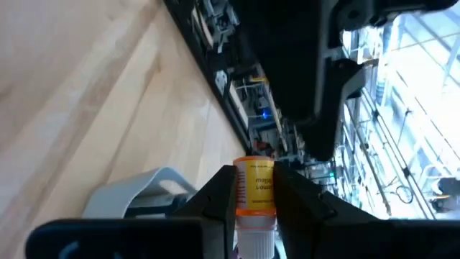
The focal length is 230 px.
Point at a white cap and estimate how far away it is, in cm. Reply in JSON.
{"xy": [256, 240], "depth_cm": 8.4}
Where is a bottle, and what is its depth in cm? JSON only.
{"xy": [256, 209], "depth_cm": 8.8}
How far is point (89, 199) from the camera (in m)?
0.227
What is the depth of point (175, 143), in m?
0.399
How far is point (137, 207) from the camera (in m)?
0.251
